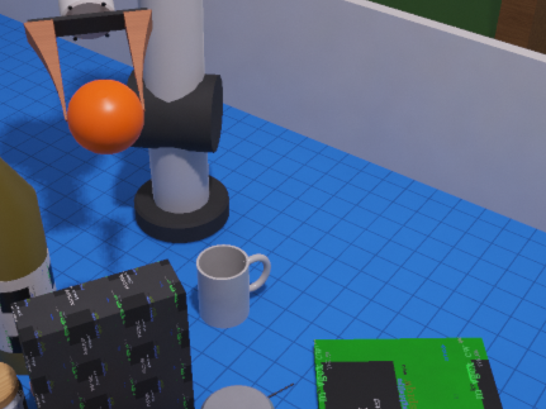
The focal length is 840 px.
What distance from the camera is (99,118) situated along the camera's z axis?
2.539 ft

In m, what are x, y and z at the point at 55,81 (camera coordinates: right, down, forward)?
(-0.214, -0.121, 0.828)

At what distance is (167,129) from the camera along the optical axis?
1.107m

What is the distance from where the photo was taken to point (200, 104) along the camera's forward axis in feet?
3.592

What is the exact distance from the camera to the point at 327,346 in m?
1.035

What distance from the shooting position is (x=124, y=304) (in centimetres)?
82.0

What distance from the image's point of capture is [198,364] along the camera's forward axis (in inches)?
40.62

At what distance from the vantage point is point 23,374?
1.014 meters

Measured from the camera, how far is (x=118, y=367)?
0.856 metres

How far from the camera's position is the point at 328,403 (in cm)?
96.6
